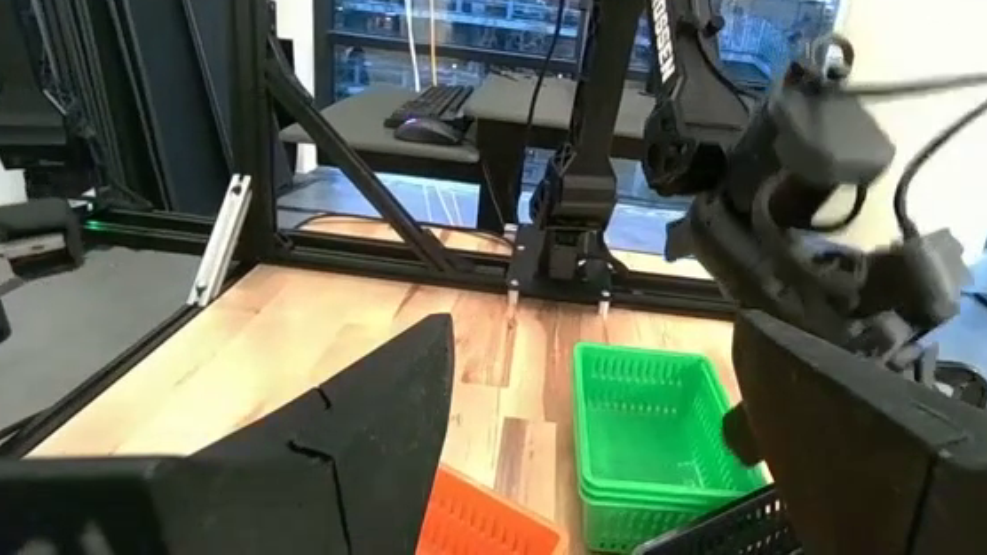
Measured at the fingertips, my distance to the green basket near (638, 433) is 386 mm.
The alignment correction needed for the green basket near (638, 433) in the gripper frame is 62 mm right and 256 mm down.
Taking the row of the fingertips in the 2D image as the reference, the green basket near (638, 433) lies below it.
